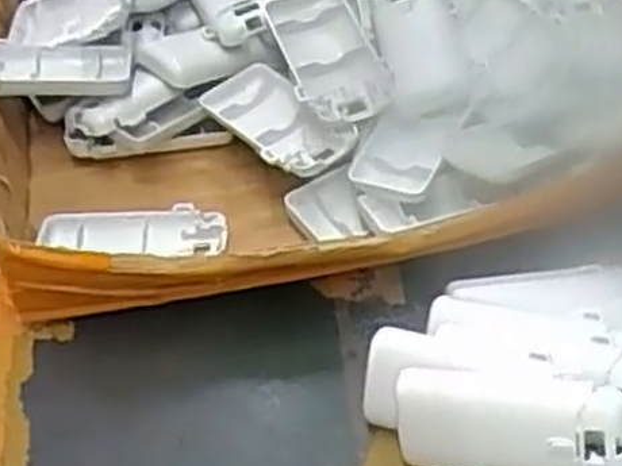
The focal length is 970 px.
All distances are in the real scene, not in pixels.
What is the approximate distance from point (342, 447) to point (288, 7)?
246 mm

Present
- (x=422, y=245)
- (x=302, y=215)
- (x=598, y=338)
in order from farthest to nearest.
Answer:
1. (x=302, y=215)
2. (x=422, y=245)
3. (x=598, y=338)

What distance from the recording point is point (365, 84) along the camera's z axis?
511 millimetres

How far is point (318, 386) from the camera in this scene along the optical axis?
45.8cm

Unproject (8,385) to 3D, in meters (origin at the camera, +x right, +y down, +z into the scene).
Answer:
(-0.140, 0.071, 0.462)

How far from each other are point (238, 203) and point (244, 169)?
2.3 cm

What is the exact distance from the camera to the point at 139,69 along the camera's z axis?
55.0 centimetres

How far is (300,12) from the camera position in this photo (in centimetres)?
54.1

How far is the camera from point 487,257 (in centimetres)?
47.2

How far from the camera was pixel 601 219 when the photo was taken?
1.558 ft

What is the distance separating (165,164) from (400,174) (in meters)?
0.142

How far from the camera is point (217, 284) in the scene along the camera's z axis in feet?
1.556

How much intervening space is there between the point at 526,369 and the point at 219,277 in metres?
0.151

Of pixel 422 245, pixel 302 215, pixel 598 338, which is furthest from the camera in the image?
pixel 302 215

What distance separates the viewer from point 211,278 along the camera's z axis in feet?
1.515

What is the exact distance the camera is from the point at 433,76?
51.7 centimetres

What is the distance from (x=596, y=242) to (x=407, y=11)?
0.167m

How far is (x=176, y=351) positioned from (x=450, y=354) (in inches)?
5.71

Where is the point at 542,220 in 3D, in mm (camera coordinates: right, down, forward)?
(114, -6, 474)

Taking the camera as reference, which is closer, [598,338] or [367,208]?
[598,338]

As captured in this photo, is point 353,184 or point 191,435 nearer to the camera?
point 191,435

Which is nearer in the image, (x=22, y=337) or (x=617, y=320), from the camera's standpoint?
(x=617, y=320)

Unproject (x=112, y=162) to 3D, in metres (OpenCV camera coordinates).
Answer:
(-0.112, -0.040, 0.555)
